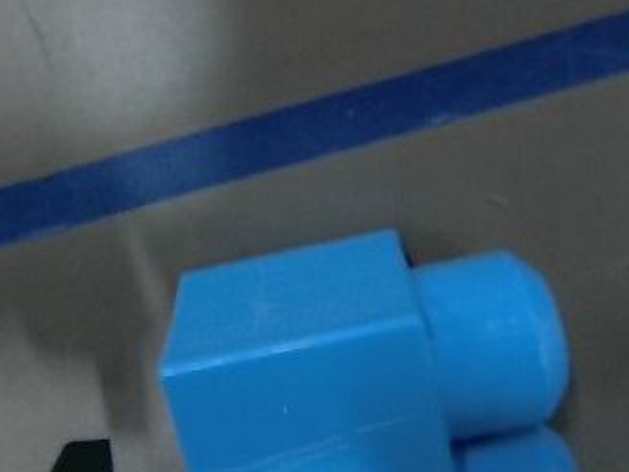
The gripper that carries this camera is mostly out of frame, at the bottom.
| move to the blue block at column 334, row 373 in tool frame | 1.0cm to the left; 3.0cm up; 3.9cm back |
